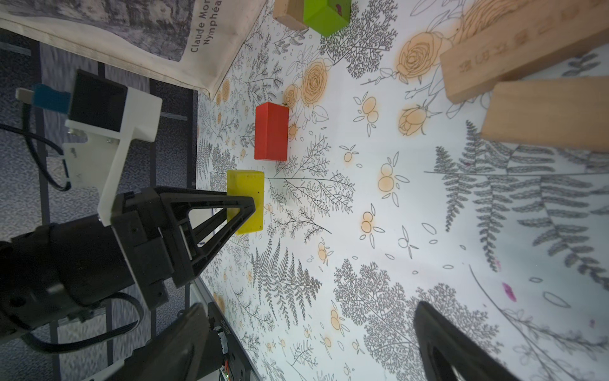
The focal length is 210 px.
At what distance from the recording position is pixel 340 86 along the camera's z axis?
19.5 centimetres

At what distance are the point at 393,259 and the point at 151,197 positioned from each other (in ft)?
0.585

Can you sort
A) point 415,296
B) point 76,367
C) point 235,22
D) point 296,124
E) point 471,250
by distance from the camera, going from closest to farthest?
point 471,250, point 415,296, point 296,124, point 235,22, point 76,367

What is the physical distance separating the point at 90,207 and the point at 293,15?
0.611 metres

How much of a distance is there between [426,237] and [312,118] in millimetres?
148

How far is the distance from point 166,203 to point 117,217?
2.7 cm

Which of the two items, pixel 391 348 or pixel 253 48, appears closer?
pixel 391 348

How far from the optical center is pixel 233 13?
0.982ft

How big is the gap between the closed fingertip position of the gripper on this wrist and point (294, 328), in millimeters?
188

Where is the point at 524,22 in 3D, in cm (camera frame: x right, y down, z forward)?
(9.7, -7.1, 9.5)

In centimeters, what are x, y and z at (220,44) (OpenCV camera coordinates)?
(-14.1, -22.1, 34.4)

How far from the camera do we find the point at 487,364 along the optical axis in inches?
2.48

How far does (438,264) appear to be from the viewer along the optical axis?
13.6 centimetres

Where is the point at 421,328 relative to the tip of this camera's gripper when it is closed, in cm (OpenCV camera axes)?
(5.1, 0.7, 0.1)

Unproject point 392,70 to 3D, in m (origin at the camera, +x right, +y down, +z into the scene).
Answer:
(0.063, -0.083, 0.157)

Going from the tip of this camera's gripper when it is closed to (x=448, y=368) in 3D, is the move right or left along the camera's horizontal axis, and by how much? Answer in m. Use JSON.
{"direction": "right", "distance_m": 0.052}

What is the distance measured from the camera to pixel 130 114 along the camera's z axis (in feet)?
0.485

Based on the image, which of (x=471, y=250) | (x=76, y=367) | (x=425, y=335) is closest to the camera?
(x=425, y=335)

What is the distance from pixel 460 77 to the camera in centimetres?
11.4

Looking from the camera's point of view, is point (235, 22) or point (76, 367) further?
point (76, 367)

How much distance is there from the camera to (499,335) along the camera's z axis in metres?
0.114

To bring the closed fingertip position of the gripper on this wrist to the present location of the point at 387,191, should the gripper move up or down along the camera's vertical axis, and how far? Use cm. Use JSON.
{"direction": "up", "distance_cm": 5.1}

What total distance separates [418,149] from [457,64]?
4.8cm

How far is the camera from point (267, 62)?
0.290 m

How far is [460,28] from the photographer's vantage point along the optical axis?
12.5cm

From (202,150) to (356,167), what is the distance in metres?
0.476

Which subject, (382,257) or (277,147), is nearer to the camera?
(382,257)
